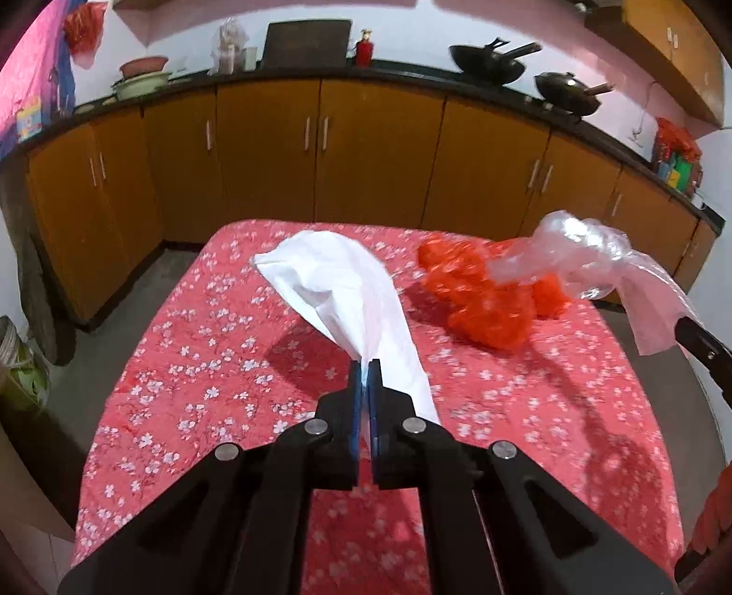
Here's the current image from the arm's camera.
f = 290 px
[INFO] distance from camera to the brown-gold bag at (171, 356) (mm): Not found
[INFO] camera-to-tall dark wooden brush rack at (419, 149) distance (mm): Not in frame
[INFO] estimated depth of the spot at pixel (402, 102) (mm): 719
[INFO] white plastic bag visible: Yes
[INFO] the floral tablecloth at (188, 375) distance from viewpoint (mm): 195
